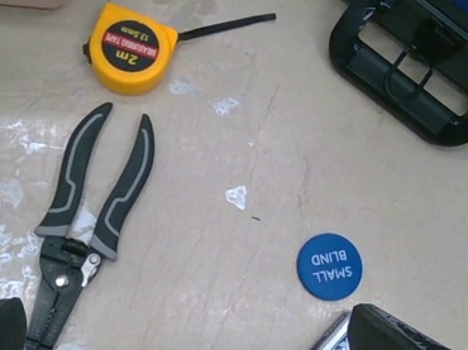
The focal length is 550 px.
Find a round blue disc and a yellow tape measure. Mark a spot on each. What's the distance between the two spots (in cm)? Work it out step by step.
Round blue disc: at (330, 262), depth ≈ 39.5 cm
Yellow tape measure: at (129, 48), depth ≈ 38.2 cm
Gap across the image ≈ 20.8 cm
Depth gap = 39.5 - 38.2 = 1.3 cm
Total distance = √(gap across the image² + depth gap²) = √(20.8² + 1.3²) = 20.8 cm
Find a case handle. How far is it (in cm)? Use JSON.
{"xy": [445, 129], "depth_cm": 41.8}
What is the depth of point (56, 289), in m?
0.352
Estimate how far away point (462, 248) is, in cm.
42.1
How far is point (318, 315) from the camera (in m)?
0.389
